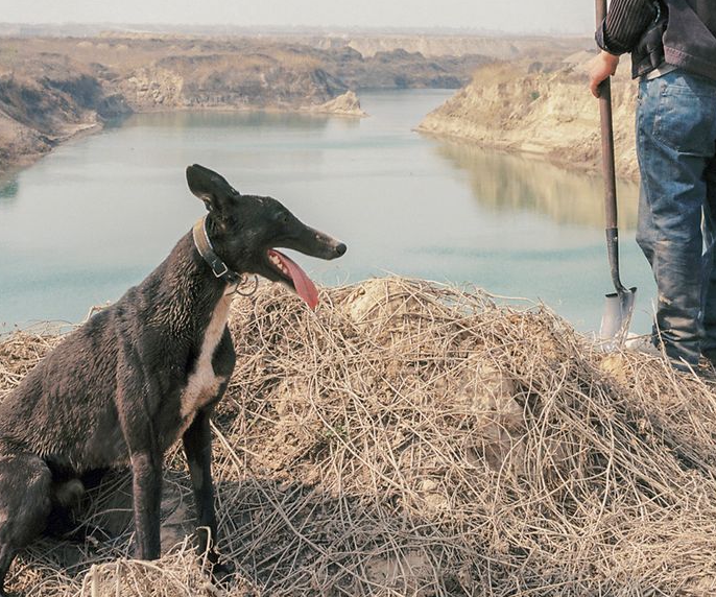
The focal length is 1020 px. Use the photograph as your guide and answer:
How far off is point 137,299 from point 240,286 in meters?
0.38

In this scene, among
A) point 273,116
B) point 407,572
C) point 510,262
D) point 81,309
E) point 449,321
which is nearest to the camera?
point 407,572

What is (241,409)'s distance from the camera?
4345mm

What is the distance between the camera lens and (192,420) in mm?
3643

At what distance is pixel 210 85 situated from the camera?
71608 mm

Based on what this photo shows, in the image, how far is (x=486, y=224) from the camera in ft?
85.9

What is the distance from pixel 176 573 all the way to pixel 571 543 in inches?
59.7

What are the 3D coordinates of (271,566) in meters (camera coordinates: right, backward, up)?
(-0.29, -3.73, -0.94)

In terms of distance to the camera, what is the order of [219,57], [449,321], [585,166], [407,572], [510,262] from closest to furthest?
[407,572], [449,321], [510,262], [585,166], [219,57]

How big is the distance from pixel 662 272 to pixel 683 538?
5.87 ft

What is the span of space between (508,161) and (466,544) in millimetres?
37468

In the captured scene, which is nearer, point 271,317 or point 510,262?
point 271,317

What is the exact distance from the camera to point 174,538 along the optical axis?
3.89 m

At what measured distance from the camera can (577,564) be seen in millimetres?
3538

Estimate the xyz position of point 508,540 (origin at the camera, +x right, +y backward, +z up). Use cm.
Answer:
(55, -370, -86)

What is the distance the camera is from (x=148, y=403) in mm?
3510

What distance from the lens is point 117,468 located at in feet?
12.8

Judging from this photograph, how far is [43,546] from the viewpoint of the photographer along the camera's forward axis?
3888 mm

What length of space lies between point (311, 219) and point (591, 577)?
1955 cm

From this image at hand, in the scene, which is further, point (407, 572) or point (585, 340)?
point (585, 340)

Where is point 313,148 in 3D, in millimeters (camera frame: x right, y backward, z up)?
(-1872, -44370, 6536)

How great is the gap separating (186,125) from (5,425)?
56.0 m
